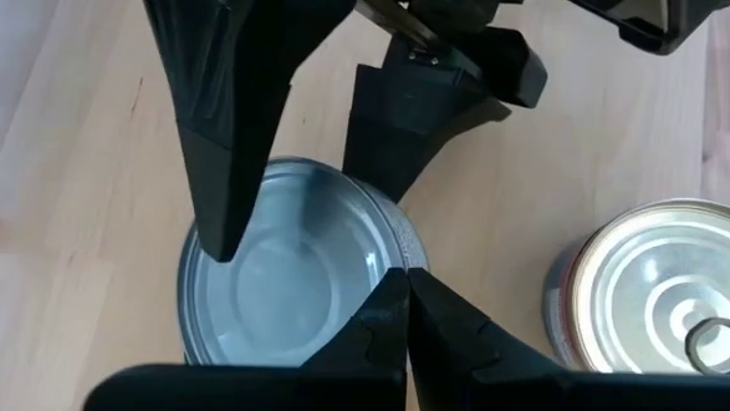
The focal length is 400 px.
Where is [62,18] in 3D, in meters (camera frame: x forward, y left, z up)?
(0.247, 0.188, 0.116)

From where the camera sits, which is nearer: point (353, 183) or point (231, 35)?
point (231, 35)

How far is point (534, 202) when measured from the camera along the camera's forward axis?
197mm

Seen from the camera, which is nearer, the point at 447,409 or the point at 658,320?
the point at 447,409

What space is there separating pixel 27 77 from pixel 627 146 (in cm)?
33.9

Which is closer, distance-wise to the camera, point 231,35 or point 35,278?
point 231,35

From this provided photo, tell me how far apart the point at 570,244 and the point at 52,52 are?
1.024 ft

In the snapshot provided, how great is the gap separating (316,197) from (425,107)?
53 mm

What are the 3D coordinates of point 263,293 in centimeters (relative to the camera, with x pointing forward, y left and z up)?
(12.0, 3.1, -2.6)

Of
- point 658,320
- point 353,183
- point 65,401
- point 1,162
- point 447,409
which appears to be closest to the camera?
point 447,409

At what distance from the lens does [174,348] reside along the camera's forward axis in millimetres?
194

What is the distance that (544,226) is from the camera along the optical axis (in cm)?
19.4

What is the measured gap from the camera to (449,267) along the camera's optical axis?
0.19m

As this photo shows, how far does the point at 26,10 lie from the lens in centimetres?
25.0

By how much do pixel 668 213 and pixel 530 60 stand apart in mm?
76

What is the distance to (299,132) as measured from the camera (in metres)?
0.22

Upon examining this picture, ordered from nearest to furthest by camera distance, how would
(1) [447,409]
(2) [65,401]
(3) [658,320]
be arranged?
(1) [447,409], (3) [658,320], (2) [65,401]

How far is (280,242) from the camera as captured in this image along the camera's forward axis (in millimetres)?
121

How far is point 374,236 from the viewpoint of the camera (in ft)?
0.37

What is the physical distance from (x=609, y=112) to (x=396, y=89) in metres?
0.12

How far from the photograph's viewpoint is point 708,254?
14.7 centimetres

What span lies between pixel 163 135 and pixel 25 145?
0.278ft

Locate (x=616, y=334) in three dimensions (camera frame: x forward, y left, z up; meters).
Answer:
(0.143, -0.089, -0.046)
